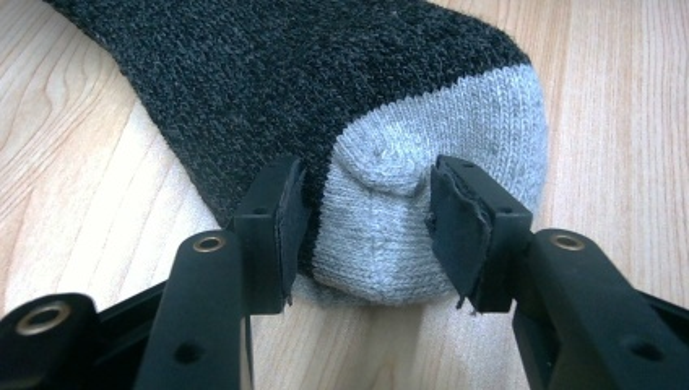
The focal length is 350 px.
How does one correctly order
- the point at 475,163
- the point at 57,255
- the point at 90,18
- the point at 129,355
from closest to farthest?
the point at 129,355, the point at 475,163, the point at 57,255, the point at 90,18

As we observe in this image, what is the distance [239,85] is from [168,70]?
31 mm

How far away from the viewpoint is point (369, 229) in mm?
95

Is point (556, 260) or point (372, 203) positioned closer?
point (556, 260)

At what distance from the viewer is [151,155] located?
0.426 feet

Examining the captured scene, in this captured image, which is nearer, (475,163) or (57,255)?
(475,163)

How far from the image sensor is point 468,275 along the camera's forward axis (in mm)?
78

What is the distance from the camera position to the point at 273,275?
0.075 metres

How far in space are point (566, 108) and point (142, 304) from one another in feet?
0.516

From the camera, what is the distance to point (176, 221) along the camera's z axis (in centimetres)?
11.9

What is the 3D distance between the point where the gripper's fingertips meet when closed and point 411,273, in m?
0.027

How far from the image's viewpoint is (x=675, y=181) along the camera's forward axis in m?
0.128

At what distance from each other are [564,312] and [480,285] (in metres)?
0.021

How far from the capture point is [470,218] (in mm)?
77

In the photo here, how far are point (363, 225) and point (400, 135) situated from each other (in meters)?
0.028

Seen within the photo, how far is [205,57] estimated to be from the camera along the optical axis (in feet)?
0.412

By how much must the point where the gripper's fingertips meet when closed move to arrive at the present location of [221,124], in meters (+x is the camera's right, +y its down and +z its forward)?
(-0.050, -0.025, 0.003)

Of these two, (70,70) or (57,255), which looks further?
(70,70)

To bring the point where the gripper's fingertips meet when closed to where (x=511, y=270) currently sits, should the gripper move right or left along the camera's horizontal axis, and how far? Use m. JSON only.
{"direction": "right", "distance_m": 0.025}

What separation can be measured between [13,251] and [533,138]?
164 mm

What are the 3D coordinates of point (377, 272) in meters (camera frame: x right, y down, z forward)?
(0.009, 0.020, 0.092)

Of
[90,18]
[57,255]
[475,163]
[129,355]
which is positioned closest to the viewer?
[129,355]

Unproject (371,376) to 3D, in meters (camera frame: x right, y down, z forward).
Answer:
(0.008, 0.052, 0.101)

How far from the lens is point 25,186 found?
4.89 inches

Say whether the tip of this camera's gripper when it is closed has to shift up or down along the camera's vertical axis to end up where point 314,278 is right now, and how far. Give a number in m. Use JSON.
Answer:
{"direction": "down", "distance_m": 0.022}

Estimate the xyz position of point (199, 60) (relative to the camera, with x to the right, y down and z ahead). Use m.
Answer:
(-0.052, -0.048, 0.126)

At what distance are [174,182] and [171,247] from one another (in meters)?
0.024
